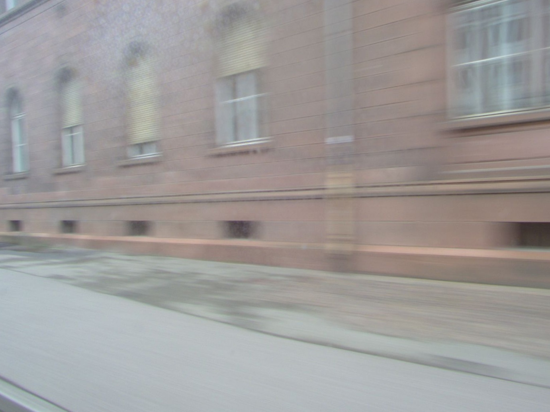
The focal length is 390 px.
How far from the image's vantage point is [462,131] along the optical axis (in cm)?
590

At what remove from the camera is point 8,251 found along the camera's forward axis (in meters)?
11.1

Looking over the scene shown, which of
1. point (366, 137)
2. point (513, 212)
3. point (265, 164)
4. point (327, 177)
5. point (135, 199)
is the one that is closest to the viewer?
point (513, 212)

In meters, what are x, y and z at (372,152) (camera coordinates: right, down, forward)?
(1.62, -0.85, 6.46)

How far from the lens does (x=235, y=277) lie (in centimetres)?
653

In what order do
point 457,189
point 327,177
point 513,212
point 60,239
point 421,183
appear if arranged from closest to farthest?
point 513,212
point 457,189
point 421,183
point 327,177
point 60,239

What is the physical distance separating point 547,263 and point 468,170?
165 centimetres

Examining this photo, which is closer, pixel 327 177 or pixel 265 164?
pixel 327 177

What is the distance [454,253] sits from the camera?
5.60 meters

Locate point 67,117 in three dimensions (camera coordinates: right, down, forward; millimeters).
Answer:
(-6214, -2567, 12037)

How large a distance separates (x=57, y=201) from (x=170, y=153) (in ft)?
16.5

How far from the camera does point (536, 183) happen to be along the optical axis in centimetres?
512

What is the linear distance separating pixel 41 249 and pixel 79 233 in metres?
1.67

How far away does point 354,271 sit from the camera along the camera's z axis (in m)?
6.45

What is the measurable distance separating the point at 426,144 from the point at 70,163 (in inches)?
419

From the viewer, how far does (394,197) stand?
6137mm

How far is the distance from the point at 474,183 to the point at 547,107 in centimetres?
135

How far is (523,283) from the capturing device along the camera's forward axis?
5103 mm

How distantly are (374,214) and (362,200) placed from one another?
31cm

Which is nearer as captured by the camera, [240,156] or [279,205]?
[279,205]

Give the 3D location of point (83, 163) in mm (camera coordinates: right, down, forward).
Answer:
(-5374, -1150, 11216)

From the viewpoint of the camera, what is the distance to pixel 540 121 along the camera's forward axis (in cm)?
529

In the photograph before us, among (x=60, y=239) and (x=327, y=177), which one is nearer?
(x=327, y=177)
